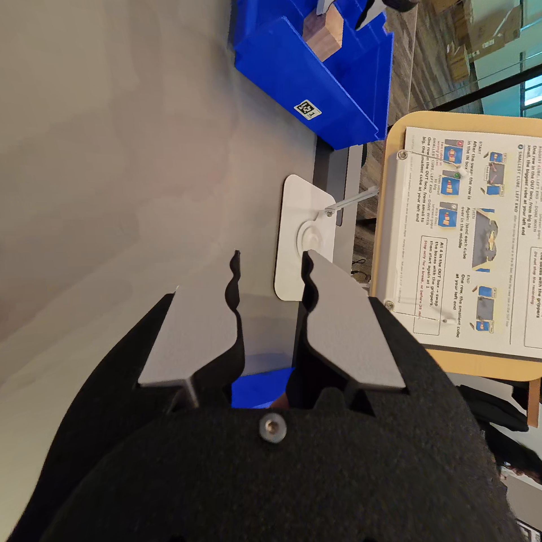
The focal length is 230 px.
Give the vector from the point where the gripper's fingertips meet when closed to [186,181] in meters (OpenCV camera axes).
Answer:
(-0.106, -0.101, 0.140)

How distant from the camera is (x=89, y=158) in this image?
22.0cm

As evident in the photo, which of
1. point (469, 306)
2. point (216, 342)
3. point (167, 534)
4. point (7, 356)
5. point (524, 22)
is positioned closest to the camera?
point (167, 534)

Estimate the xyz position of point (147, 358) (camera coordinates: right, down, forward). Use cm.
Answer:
(-3.6, 2.6, 6.7)

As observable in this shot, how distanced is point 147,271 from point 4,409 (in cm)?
15.6

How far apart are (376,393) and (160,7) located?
16.22 inches

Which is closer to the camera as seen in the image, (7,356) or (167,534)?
(167,534)

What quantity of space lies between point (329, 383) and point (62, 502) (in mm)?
62

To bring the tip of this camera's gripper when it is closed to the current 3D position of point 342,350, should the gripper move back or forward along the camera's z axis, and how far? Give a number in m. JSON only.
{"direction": "back", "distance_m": 0.072}

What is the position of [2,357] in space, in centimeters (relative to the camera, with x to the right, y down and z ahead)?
(-22.1, 7.1, 18.7)

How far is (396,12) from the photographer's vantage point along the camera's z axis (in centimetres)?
241.5

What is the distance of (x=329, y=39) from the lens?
1.287 feet

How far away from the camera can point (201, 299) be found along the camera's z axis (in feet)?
0.291

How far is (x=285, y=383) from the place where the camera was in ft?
1.086

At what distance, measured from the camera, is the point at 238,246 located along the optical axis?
0.339 m

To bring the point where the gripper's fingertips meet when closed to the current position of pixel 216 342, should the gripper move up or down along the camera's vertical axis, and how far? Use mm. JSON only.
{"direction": "down", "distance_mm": 33}

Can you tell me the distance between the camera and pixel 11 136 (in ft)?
0.611

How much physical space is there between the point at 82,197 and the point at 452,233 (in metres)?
0.424

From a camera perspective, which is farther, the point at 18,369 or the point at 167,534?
the point at 18,369

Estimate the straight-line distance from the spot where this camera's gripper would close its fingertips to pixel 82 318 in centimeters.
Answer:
20.7

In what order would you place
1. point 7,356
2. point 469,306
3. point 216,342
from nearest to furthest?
point 216,342 → point 7,356 → point 469,306

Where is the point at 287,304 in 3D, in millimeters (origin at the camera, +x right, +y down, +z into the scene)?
(31, 62, 416)

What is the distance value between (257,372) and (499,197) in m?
0.419

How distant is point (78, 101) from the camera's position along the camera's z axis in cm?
21.3

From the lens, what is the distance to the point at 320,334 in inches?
2.96

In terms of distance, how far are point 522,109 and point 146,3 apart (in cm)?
671.7

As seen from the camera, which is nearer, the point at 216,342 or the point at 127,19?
the point at 216,342
